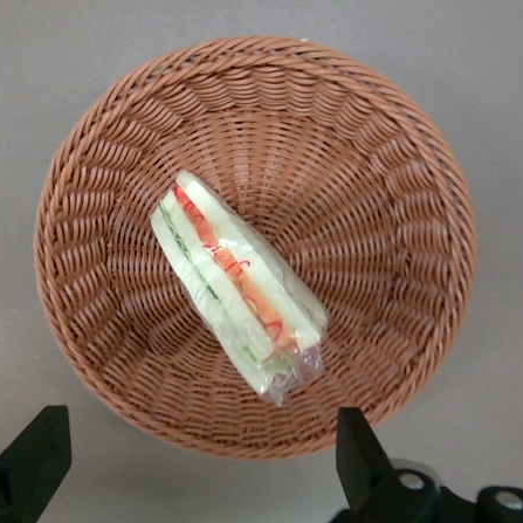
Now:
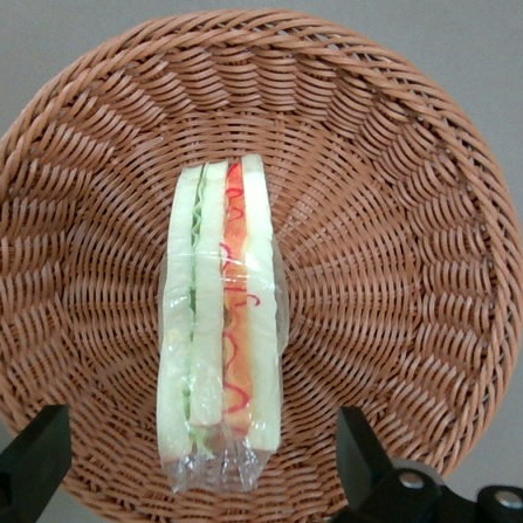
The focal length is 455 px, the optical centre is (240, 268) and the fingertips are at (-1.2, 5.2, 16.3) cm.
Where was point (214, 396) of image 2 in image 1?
[261, 338]
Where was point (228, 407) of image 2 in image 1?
[274, 337]
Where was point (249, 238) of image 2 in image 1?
[215, 228]
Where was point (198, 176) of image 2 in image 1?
[161, 213]
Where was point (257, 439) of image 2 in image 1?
[305, 342]
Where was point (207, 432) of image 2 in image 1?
[273, 360]
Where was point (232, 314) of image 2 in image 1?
[239, 282]
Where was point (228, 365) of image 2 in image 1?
[259, 314]
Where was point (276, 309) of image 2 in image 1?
[262, 257]
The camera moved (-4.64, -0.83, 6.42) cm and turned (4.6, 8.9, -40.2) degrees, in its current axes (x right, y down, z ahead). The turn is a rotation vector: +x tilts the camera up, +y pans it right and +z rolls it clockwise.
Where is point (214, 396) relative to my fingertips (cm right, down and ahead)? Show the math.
Match in image 1: (261, 338)
Lens distortion: small
Corrected for the turn = (261, 338) rotated by (-4.6, -8.9, 40.2) degrees = (131, 347)
Shift in x = 131 - 214 = -83 px
Pixels from centre = 131 - 240 = -109 px
Depth = (focal length * move right - pixels from centre * move ahead) / shift = (455 * (-4.64) - (-109) * 6.42) / (-83) = (-2111.2 - (-699.78)) / (-83) = -1411.42 / (-83) = 17.0 cm
Right of the camera = (x - centre x) * depth / focal length = (214 - 240) * 17.0 / 455 = -1.0 cm
Down from the camera = (y - centre y) * depth / focal length = (396 - 268) * 17.0 / 455 = 4.8 cm
Offset = (right, down, depth) - fingertips = (-1.0, 4.8, 17.0) - (-1.2, 5.2, 16.3) = (0.2, -0.4, 0.7) cm
Would the fingertips close on that exact spot? maybe
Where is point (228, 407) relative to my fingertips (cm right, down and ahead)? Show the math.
Match in image 1: (274, 337)
Lens distortion: small
Corrected for the turn = (274, 337) rotated by (-4.6, -8.9, 40.2) degrees = (142, 354)
Shift in x = 142 - 228 = -86 px
Pixels from centre = 142 - 240 = -98 px
Depth = (focal length * move right - pixels from centre * move ahead) / shift = (455 * (-4.64) - (-98) * 6.42) / (-86) = (-2111.2 - (-629.16)) / (-86) = -1482.04 / (-86) = 17.2 cm
Right of the camera = (x - centre x) * depth / focal length = (228 - 240) * 17.2 / 455 = -0.5 cm
Down from the camera = (y - centre y) * depth / focal length = (407 - 268) * 17.2 / 455 = 5.3 cm
Offset = (right, down, depth) - fingertips = (-0.5, 5.3, 17.2) - (-1.2, 5.2, 16.3) = (0.7, 0.1, 0.9) cm
Would the fingertips close on that exact spot? maybe
